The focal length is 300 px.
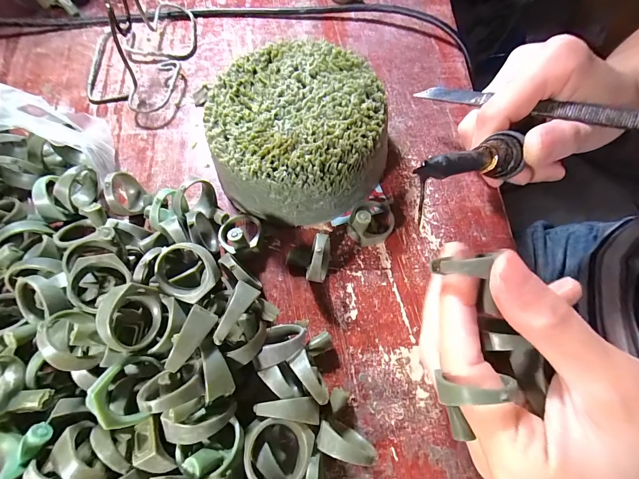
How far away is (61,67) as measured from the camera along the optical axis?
23.8 cm

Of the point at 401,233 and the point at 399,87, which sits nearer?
the point at 401,233

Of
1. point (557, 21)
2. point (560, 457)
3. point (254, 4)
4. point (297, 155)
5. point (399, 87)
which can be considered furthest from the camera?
point (557, 21)

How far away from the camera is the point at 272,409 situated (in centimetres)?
12.8

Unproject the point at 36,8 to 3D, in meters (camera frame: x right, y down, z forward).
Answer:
(-0.241, -0.197, 0.258)

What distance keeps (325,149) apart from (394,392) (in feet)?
0.418

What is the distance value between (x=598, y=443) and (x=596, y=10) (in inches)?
57.72

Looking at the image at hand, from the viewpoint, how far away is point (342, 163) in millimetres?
154

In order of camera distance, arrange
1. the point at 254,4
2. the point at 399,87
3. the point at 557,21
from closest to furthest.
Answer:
the point at 399,87, the point at 254,4, the point at 557,21

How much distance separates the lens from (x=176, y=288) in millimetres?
144

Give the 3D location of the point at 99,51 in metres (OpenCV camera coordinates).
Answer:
(-0.176, -0.150, 0.242)

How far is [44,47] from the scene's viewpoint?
248 millimetres

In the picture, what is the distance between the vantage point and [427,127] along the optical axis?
8.33 inches

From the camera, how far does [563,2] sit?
0.976 meters

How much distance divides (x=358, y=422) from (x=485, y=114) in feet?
0.559

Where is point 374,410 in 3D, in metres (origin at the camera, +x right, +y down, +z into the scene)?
(0.027, 0.085, 0.150)

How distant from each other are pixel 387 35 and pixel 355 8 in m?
0.035

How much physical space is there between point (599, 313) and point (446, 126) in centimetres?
20.1

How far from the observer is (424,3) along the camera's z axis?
25.9 centimetres

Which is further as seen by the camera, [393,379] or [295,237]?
[295,237]

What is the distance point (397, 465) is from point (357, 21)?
12.09 inches

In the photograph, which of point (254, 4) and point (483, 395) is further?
point (254, 4)

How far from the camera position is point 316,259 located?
15.2 centimetres
